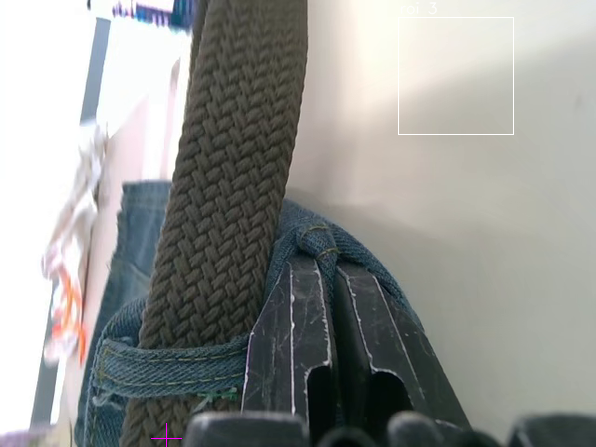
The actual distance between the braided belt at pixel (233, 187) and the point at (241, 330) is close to 3.6cm.
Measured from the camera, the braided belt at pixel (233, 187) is 9.4cm away.
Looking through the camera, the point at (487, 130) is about 9.1cm away.
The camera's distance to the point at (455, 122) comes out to 9.7cm.
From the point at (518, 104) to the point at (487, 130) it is 0.9cm.
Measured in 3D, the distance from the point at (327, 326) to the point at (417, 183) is 5.7cm.
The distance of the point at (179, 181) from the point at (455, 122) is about 7.5cm.
